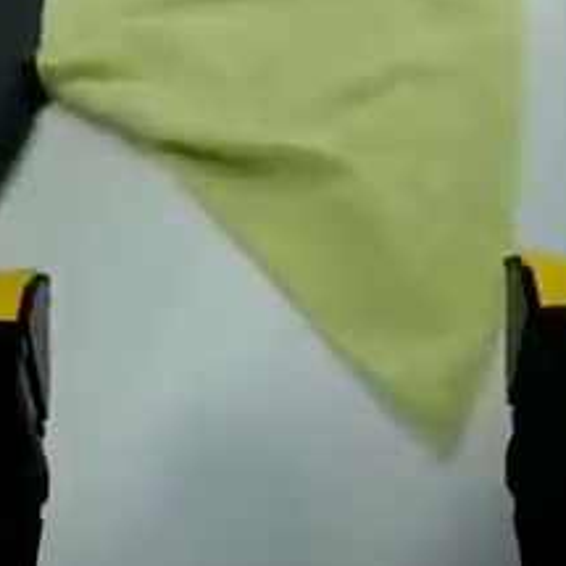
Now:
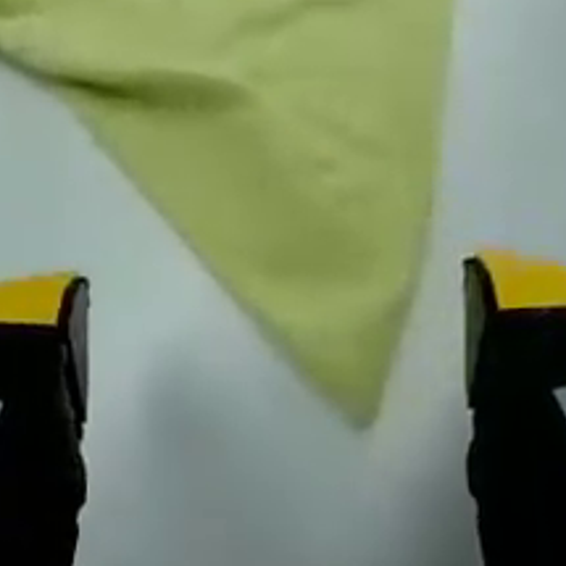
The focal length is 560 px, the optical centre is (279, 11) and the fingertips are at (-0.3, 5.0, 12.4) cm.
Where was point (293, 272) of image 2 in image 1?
[385, 325]
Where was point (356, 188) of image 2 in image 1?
[442, 248]
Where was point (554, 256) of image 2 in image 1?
out of view
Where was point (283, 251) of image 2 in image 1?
[377, 308]
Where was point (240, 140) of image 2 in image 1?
[339, 209]
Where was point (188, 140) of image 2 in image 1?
[290, 209]
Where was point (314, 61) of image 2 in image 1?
[400, 134]
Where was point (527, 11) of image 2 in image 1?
out of view
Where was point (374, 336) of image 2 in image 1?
[459, 381]
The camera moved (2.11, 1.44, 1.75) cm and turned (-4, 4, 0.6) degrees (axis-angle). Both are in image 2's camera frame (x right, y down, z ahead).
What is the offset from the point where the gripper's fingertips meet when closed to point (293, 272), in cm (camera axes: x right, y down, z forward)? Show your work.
Match in image 1: (385, 325)
Lens distortion: too large to triangulate
Depth by eye ~ 15.9 cm
Right of the camera ~ 0.4 cm
Down from the camera ~ 8.0 cm
From the fingertips = (right, down, depth) - fingertips = (0.4, 8.0, 15.9) - (-0.3, 5.0, 12.4) = (0.7, 3.0, 3.5) cm
Would the fingertips close on that exact spot? no
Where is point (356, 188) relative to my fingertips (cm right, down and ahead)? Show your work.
Match in image 1: (442, 248)
Lens distortion: too large to triangulate
Depth by eye ~ 18.0 cm
Right of the camera ~ 2.6 cm
Down from the camera ~ 5.9 cm
From the fingertips = (right, down, depth) - fingertips = (2.6, 5.9, 18.0) - (-0.3, 5.0, 12.4) = (2.9, 0.9, 5.6) cm
Would the fingertips close on that exact spot? no
